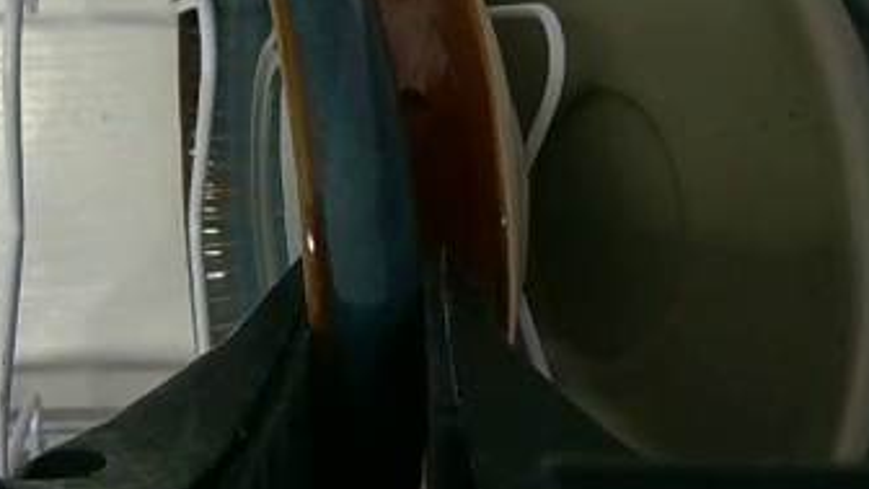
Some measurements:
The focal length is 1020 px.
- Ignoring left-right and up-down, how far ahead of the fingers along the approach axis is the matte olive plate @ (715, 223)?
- Still 1.3 cm.
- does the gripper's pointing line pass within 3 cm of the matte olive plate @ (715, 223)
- No.
